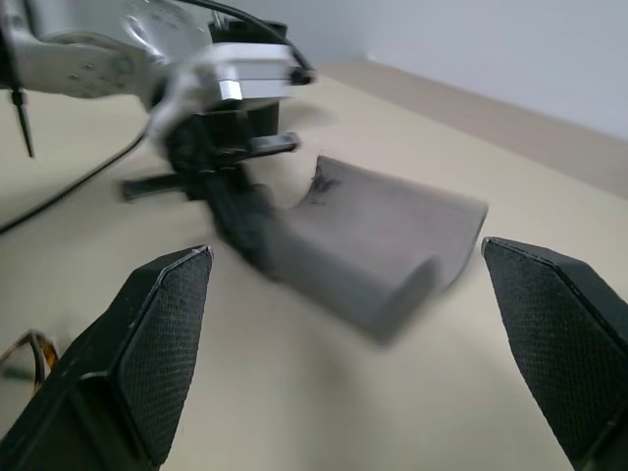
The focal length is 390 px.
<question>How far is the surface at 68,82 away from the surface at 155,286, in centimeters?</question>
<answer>24.6</answer>
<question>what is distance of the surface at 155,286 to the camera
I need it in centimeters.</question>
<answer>7.1</answer>
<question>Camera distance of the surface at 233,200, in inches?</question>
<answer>9.4</answer>
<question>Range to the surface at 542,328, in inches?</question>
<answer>2.9</answer>
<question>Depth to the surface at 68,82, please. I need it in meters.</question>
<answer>0.250</answer>
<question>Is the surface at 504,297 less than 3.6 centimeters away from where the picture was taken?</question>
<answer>no</answer>
